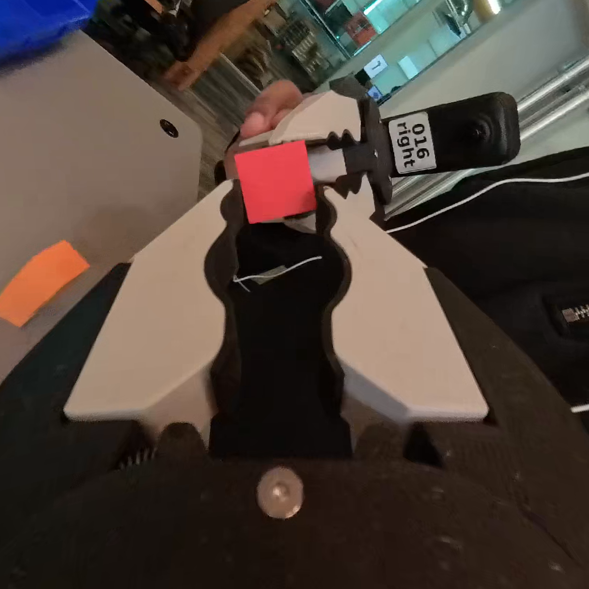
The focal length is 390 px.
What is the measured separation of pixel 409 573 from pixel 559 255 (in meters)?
0.26

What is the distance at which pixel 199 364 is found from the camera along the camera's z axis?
7.4cm

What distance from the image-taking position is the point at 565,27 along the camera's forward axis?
8.210ft

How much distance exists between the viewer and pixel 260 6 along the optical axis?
7.525ft

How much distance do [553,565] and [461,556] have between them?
10mm

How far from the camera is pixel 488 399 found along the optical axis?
7.1 cm

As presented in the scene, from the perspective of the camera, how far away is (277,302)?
359 millimetres

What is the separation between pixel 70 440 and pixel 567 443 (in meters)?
0.08

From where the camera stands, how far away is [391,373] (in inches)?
2.90

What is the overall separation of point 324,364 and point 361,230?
0.20 meters

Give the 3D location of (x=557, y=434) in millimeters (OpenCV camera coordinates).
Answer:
(41, 21, 67)

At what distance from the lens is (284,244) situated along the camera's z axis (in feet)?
1.25

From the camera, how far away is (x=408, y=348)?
78mm

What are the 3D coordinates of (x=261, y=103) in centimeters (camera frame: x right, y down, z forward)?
(-2.0, -12.0, 22.6)

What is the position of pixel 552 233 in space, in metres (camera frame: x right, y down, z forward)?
(0.171, -0.043, 0.259)

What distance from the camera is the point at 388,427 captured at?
0.07 m
